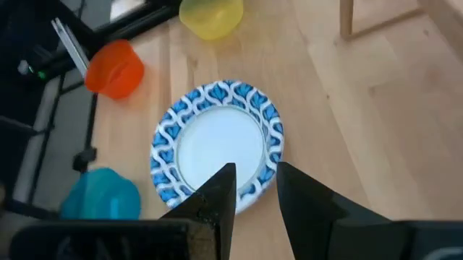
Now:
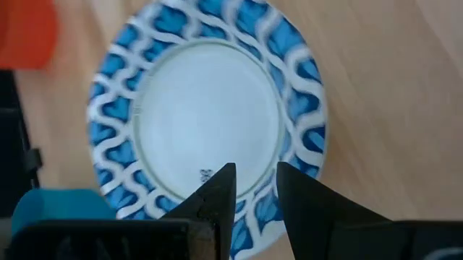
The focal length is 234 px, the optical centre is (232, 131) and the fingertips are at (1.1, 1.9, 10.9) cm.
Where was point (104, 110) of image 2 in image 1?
[166, 129]
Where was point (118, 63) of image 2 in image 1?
[183, 106]
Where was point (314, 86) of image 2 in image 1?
[279, 135]
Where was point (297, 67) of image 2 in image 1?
[274, 126]
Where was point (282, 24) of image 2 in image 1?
[271, 106]
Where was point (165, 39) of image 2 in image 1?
[212, 101]
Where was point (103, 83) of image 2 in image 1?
[171, 114]
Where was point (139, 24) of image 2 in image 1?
[202, 91]
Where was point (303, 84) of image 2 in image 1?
[275, 133]
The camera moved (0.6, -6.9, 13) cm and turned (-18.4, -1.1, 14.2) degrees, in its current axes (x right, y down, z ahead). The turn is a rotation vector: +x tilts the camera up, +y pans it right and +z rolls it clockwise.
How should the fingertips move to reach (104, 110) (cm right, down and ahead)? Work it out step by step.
Match in image 1: (166, 129)
Lens distortion: small
Without the rotation = (166, 129) rotated by (18.4, 1.1, -14.2) degrees = (160, 69)
Disparity in x = 160 − 104 = 56 px
Pixels from centre = 160 − 232 = -72 px
Depth = (focal length × move right − pixels from centre × move ahead) / disparity = (234 × 0.6 − (-72) × 13) / 56 = (140.4 − (-936)) / 56 = 1076.4 / 56 = 19.2 cm
Right of the camera = (x − centre x) × depth / focal length = (104 − 232) × 19.2 / 234 = -10.5 cm
Down from the camera = (y − centre y) × depth / focal length = (110 − 131) × 19.2 / 234 = -1.7 cm
Offset = (right, down, depth) − fingertips = (-10.5, -1.7, 19.2) − (1.1, 1.9, 10.9) = (-11.6, -3.6, 8.3) cm
Between the fingers? no
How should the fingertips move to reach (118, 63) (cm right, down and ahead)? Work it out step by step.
Match in image 1: (183, 106)
Lens distortion: small
Without the rotation = (183, 106) rotated by (18.4, 1.1, -14.2) degrees = (169, 39)
Disparity in x = 169 − 118 = 51 px
Pixels from centre = 169 − 232 = -63 px
Depth = (focal length × move right − pixels from centre × move ahead) / disparity = (234 × 0.6 − (-63) × 13) / 51 = (140.4 − (-819)) / 51 = 959.4 / 51 = 18.8 cm
Right of the camera = (x − centre x) × depth / focal length = (118 − 232) × 18.8 / 234 = -9.2 cm
Down from the camera = (y − centre y) × depth / focal length = (63 − 131) × 18.8 / 234 = -5.5 cm
Offset = (right, down, depth) − fingertips = (-9.2, -5.5, 18.8) − (1.1, 1.9, 10.9) = (-10.3, -7.4, 7.9) cm
Between the fingers? no
